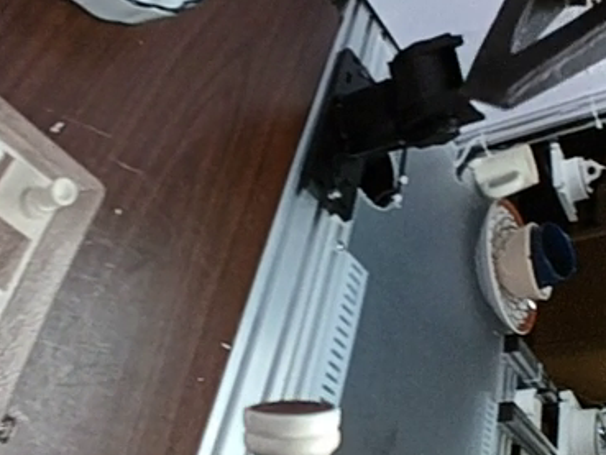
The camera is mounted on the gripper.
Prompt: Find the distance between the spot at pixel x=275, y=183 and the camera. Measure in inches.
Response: 17.9

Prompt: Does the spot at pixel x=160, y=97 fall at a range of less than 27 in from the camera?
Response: Yes.

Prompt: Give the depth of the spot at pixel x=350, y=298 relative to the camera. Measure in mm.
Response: 502

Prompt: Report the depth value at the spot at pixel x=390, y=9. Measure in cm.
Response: 67.3

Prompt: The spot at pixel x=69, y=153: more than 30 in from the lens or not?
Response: No.

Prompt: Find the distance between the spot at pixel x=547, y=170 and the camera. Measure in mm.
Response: 1271

